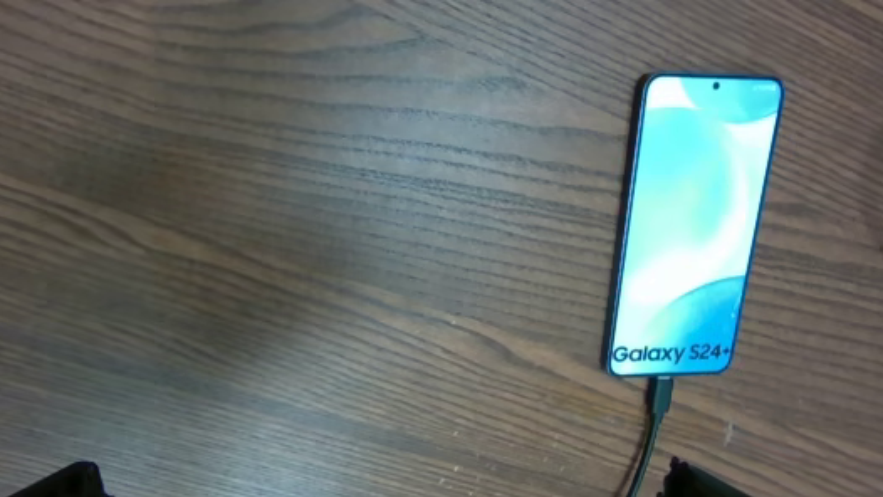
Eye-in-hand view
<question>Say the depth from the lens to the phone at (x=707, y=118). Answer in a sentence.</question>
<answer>Looking through the camera, the phone at (x=707, y=118) is about 26.9 centimeters away.</answer>
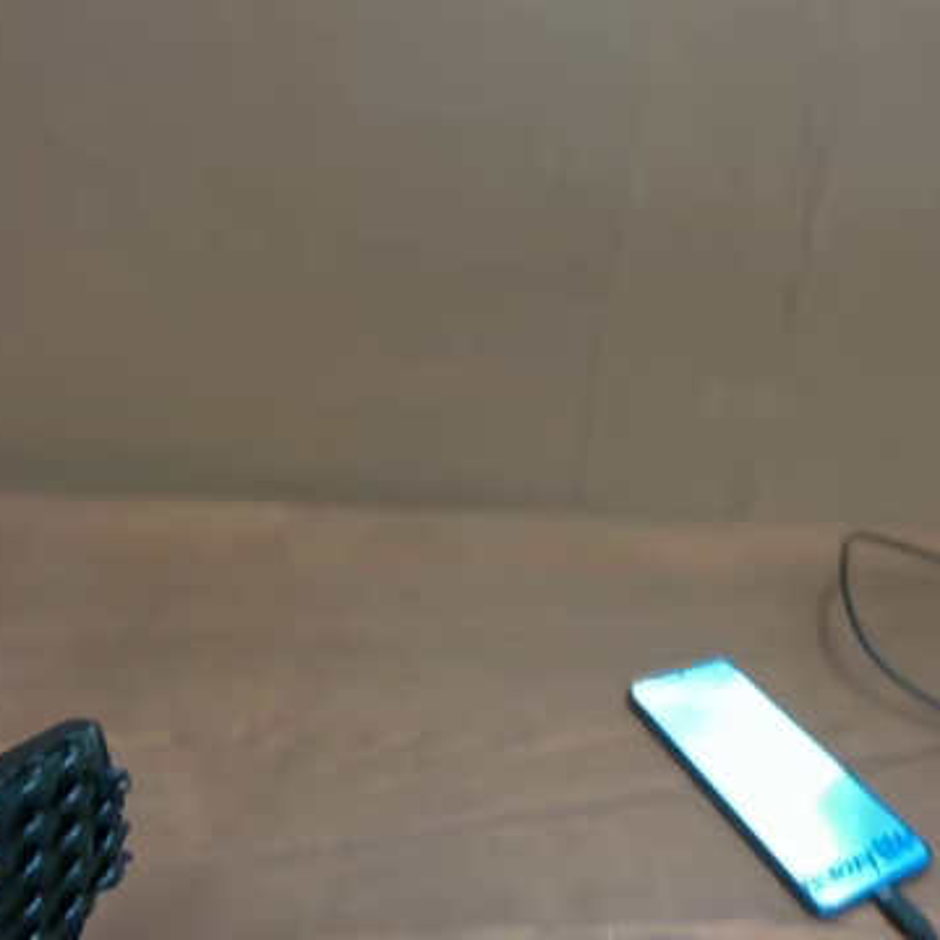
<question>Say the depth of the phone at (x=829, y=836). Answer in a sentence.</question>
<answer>Looking through the camera, the phone at (x=829, y=836) is about 39.9 centimeters away.</answer>
